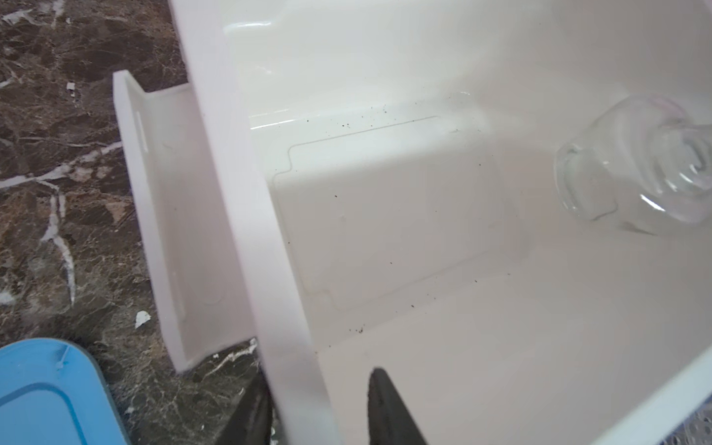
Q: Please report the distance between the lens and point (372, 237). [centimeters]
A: 29.1
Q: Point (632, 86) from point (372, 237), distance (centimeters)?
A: 22.1
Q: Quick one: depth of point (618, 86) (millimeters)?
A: 272
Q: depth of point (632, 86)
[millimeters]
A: 266
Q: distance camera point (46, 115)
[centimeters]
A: 21.5
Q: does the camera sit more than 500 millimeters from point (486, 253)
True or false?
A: false
